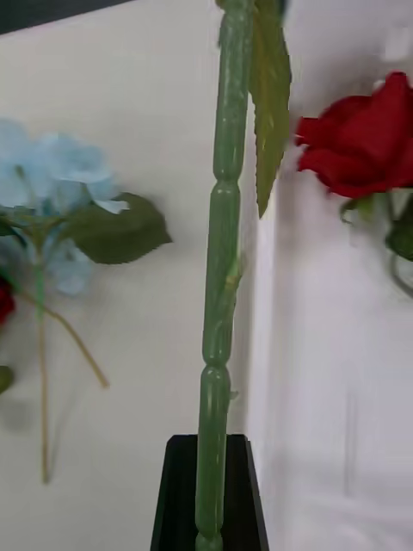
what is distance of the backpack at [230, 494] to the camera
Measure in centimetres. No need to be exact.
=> Not in view
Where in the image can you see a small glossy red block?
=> Not in this picture
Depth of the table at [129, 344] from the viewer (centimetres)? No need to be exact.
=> 31 cm
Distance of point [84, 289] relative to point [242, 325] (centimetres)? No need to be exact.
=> 16 cm
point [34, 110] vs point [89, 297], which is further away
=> Point [34, 110]
